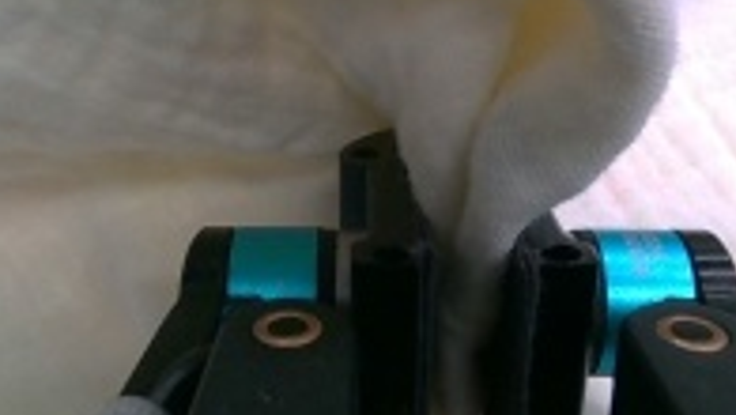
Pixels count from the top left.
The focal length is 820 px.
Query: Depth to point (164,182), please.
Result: Approx. 4.9 in.
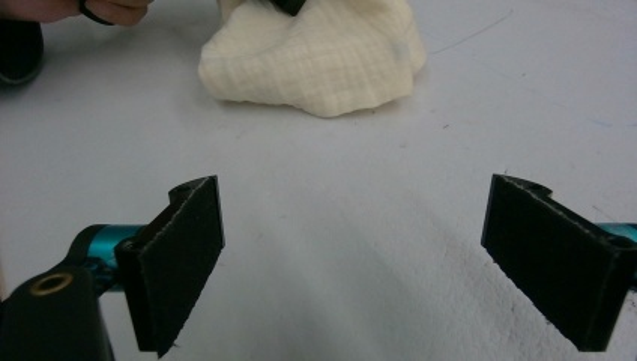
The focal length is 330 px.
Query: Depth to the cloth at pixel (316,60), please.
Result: Approx. 7.4 in.
